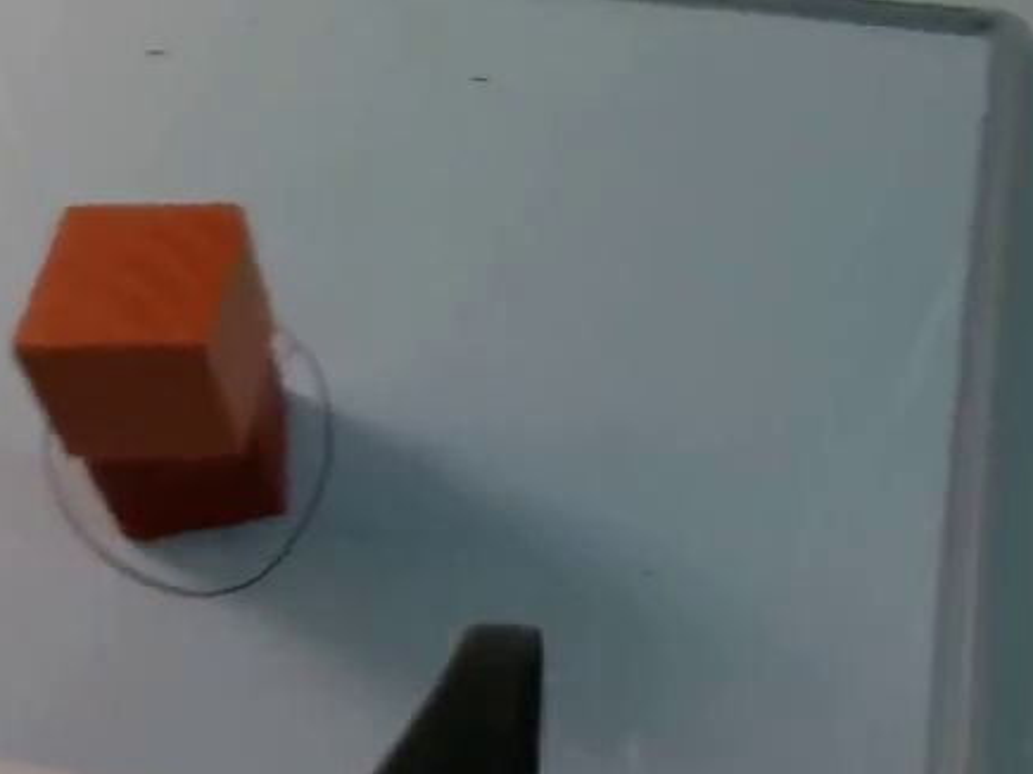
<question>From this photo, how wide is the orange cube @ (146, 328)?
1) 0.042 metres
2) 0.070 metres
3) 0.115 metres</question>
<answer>2</answer>
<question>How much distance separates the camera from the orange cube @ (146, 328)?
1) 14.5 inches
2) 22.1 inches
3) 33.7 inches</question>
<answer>1</answer>
